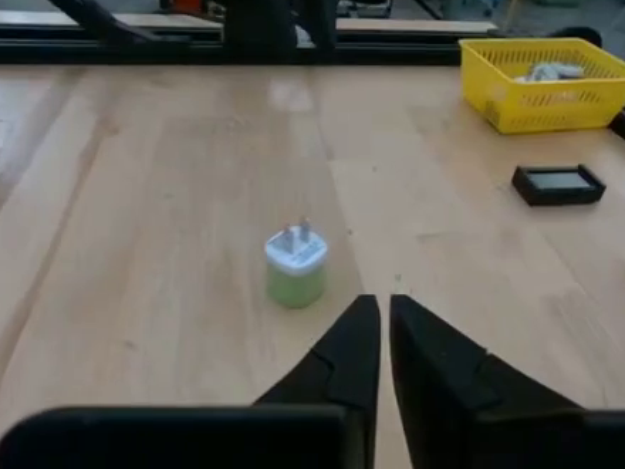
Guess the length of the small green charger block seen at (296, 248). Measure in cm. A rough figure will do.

approximately 5 centimeters

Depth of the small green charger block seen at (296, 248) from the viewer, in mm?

approximately 257 millimeters

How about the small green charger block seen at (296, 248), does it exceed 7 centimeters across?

no

